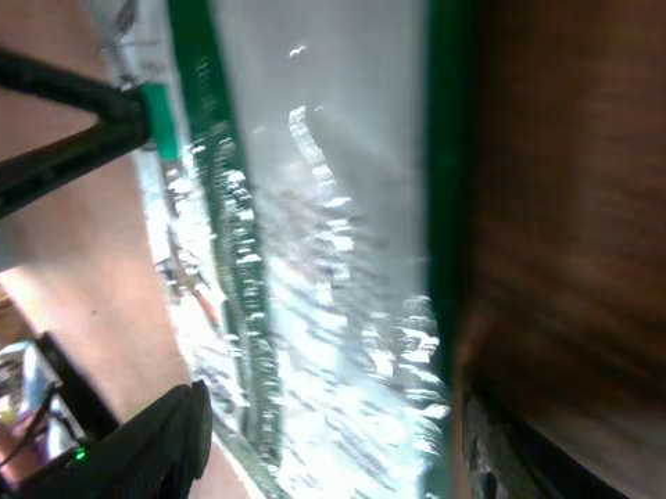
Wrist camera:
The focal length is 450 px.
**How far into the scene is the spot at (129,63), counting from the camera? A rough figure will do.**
14cm

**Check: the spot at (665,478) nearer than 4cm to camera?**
No

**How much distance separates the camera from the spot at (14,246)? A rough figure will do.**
46cm

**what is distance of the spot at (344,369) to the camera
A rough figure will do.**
11cm

